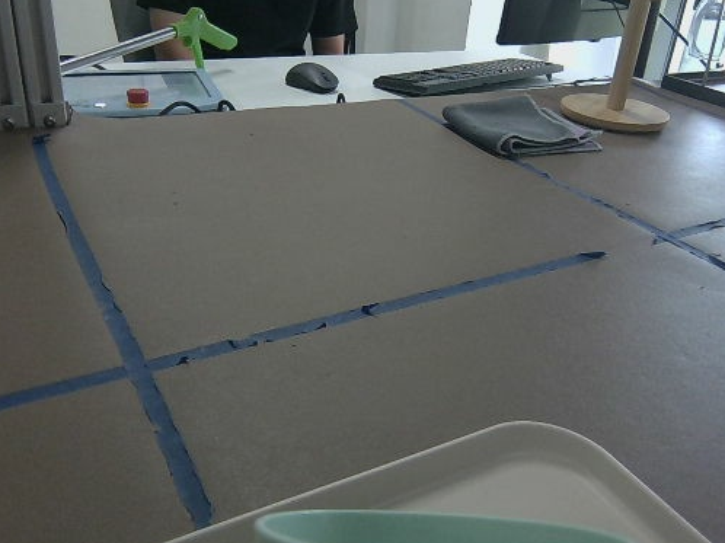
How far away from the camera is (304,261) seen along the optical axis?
440 millimetres

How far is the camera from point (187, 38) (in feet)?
3.928

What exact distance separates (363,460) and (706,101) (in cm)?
87.2

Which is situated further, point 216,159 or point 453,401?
point 216,159

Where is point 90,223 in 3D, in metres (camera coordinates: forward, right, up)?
(0.465, -0.184, 0.033)

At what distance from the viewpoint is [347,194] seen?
1.780 ft

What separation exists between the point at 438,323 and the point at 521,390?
0.067 m

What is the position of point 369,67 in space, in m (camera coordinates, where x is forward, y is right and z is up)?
(1.430, 0.014, 0.434)

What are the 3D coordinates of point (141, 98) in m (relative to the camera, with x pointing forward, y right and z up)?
(0.947, -0.307, 0.241)

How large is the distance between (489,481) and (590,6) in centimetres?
103.4

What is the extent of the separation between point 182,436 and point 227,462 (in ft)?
0.085

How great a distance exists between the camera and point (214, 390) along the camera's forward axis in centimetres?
32.3

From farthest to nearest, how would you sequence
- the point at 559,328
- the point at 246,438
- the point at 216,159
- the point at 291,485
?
the point at 216,159, the point at 559,328, the point at 246,438, the point at 291,485

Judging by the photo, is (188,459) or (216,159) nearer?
(188,459)

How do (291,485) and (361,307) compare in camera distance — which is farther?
(361,307)

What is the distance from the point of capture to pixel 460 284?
1.401 feet

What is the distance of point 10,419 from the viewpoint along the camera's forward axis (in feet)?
0.972

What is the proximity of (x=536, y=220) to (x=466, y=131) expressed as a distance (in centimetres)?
20.0

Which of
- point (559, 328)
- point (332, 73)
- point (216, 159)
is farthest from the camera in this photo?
point (332, 73)

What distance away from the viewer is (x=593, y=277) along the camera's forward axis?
0.450 m

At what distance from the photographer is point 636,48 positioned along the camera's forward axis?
0.767 m

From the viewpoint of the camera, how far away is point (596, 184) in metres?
0.610

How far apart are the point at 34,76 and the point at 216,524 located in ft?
1.623
